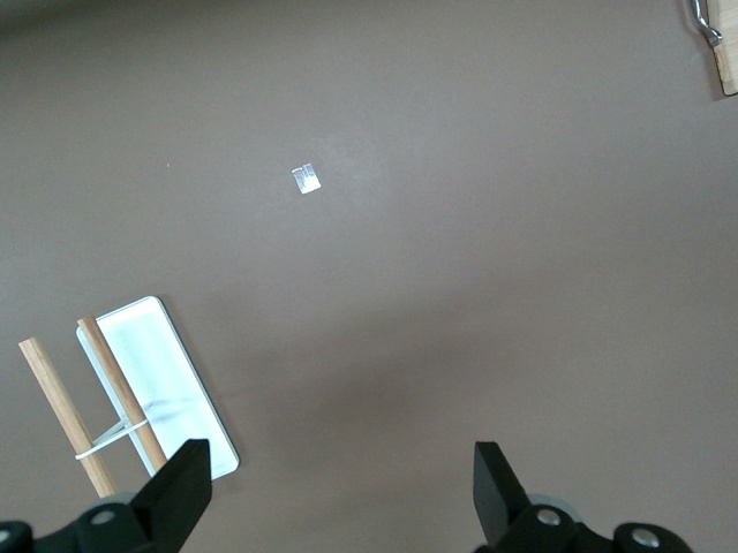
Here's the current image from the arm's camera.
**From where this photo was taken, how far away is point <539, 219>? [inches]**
21.4 inches.

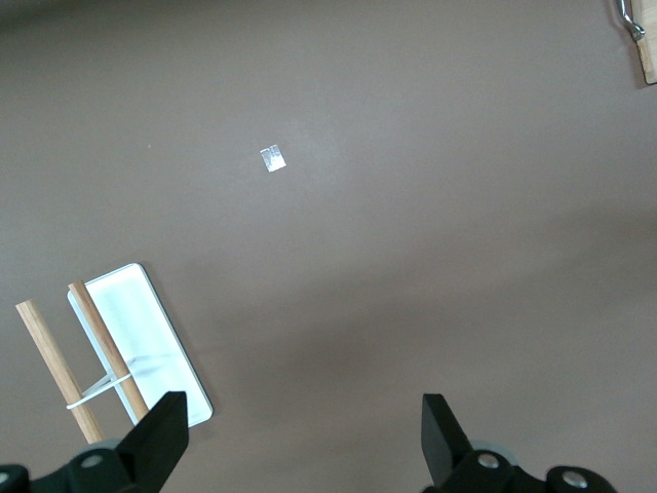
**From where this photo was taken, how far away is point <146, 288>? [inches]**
21.1 inches.

